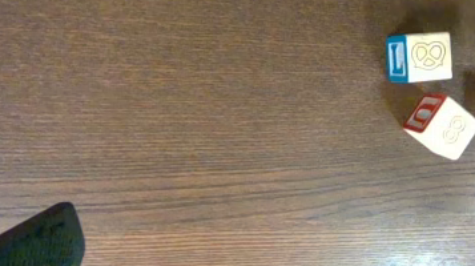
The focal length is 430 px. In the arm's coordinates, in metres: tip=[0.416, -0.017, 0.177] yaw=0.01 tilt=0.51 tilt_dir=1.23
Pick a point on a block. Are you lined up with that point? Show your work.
Block: pixel (442, 124)
Where the gripper would land: (240, 129)
Error right in the image ≈ 0.125 m
Error up in the image ≈ 0.005 m
Image right, in the arm's axes = (cos(yaw), sin(yaw)) = (cos(0.01), sin(0.01)) = (1.000, 0.010)
Image up, in the arm's axes = (-sin(yaw), cos(yaw)) = (-0.010, 1.000)
Move = error right * image right + error up * image up = 0.125 * (1.000, 0.010) + 0.005 * (-0.010, 1.000) = (0.125, 0.006) m
New position = tip + move = (0.416, -0.017) + (0.125, 0.006) = (0.541, -0.011) m
Distance to move = sqrt(0.125^2 + 0.006^2) = 0.125 m
Lined up (within 0.02 m)? 0.125 >= 0.02, so no
